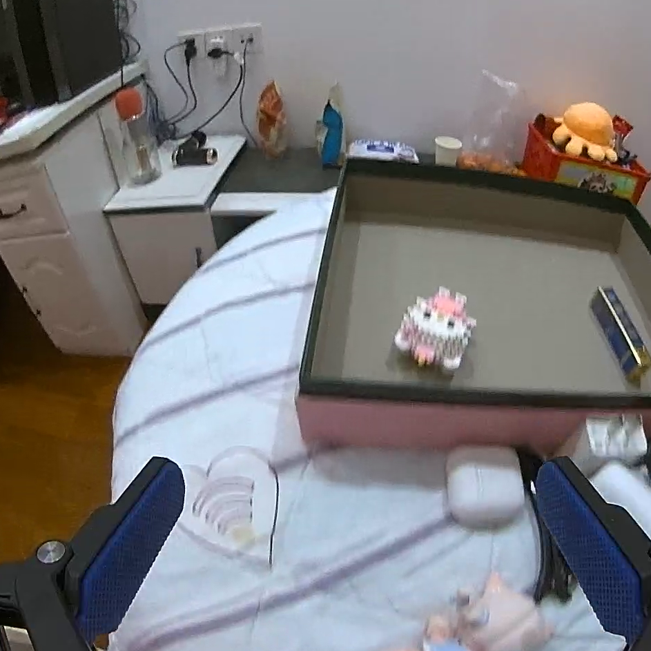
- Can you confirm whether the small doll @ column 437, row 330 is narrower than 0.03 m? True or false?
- False.
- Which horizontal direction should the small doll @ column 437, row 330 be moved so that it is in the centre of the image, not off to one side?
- Left.
